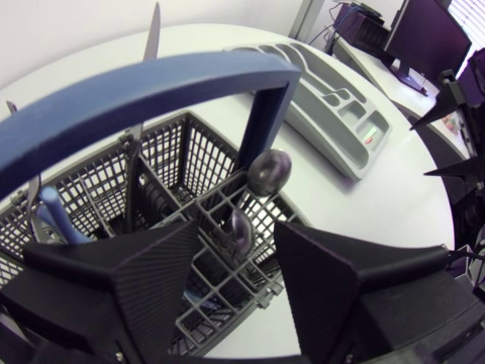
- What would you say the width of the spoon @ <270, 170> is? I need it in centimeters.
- Close to 2.6 centimeters.
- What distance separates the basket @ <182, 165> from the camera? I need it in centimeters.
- Looks like 23.3 centimeters.
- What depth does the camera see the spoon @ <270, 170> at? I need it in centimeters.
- I'd estimate 14.3 centimeters.
